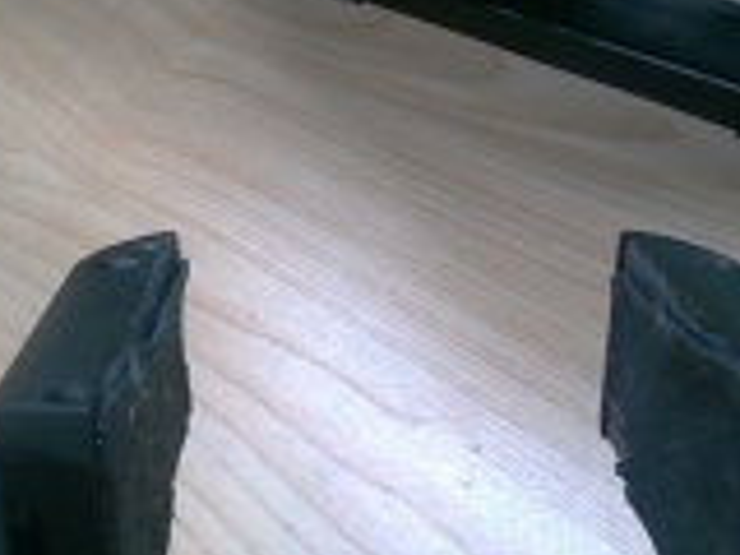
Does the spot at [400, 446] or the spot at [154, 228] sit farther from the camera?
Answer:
The spot at [154, 228].
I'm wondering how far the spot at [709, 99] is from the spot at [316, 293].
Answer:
~4.0 inches.
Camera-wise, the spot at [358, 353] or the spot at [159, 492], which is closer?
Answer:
The spot at [159, 492].
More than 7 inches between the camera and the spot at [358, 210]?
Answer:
Yep.
